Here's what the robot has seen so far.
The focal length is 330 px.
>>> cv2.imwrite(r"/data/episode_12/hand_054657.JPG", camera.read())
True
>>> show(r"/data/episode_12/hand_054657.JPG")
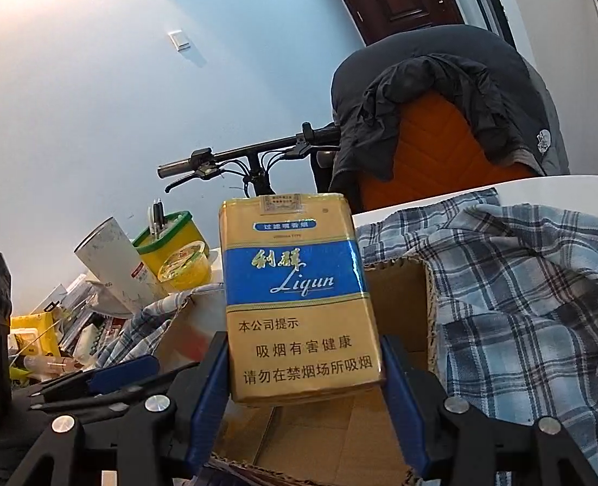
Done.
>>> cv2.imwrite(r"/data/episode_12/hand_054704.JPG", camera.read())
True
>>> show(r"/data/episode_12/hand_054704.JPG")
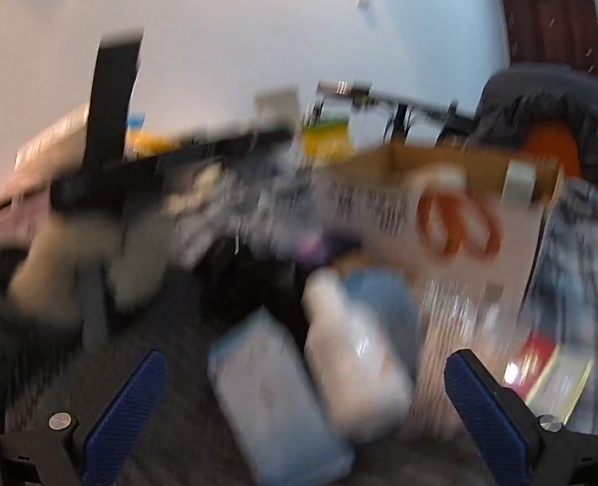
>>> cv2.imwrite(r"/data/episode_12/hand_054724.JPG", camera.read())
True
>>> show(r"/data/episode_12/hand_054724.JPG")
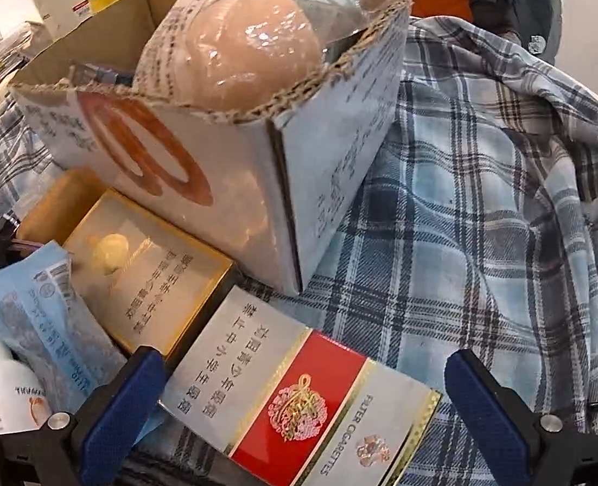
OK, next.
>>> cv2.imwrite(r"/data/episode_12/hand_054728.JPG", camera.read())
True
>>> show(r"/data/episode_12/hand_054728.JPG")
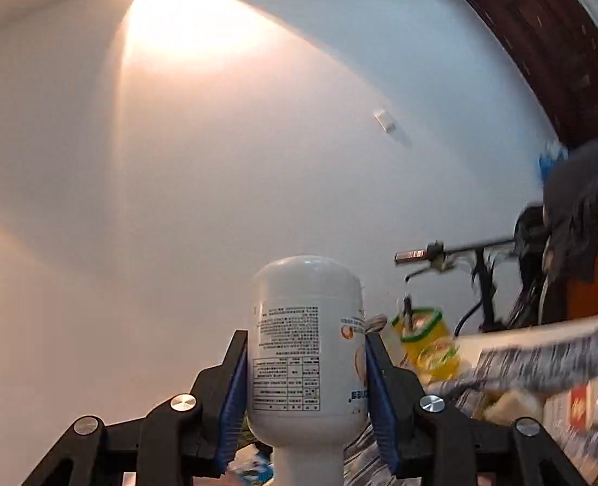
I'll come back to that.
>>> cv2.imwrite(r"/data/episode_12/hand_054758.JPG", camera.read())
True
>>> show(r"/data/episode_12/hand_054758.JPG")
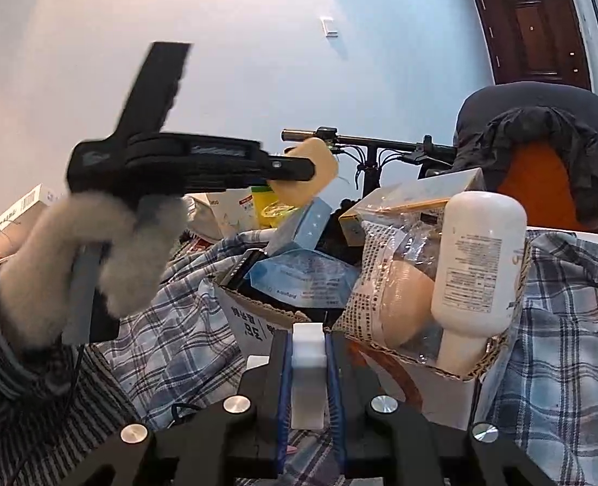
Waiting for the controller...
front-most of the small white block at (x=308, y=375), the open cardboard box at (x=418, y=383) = The small white block
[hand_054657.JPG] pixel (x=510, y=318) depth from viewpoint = 20.8 cm
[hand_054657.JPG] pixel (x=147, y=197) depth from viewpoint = 98.8 cm
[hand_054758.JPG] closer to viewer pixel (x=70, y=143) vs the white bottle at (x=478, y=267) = The white bottle at (x=478, y=267)
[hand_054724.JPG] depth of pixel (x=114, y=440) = 6.8 cm
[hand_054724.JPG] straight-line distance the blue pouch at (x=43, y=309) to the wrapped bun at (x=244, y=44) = 10.5 cm
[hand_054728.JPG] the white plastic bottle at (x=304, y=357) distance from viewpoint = 8.9 cm
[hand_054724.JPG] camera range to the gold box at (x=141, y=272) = 13.2 cm
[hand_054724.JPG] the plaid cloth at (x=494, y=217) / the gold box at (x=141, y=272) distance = 17.5 cm
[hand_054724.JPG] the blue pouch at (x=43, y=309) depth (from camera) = 8.8 cm
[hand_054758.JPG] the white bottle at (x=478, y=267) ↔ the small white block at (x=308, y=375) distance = 7.9 cm
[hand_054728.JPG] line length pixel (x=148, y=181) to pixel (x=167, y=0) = 87.0 cm
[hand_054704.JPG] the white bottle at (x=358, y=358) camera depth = 14.2 cm
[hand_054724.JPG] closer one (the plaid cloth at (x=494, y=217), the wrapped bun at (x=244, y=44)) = The wrapped bun
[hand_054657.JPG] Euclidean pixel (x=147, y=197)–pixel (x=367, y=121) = 73.8 cm
